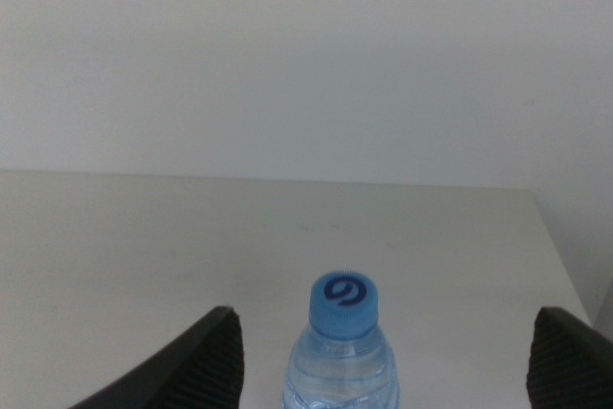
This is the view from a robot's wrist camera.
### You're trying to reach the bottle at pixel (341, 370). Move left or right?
Left

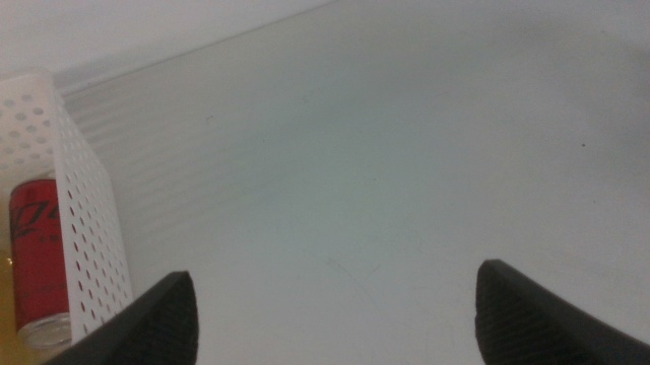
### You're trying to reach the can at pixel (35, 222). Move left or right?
Left

